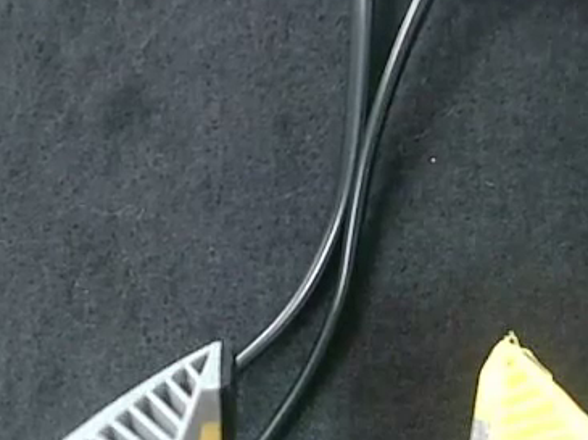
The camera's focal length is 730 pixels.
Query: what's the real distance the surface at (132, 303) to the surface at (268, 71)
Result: Close to 58 mm.
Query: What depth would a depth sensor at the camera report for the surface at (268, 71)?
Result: Looks like 159 mm.
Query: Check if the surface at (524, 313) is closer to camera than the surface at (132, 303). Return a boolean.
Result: True
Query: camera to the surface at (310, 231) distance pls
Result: Approximately 151 mm.
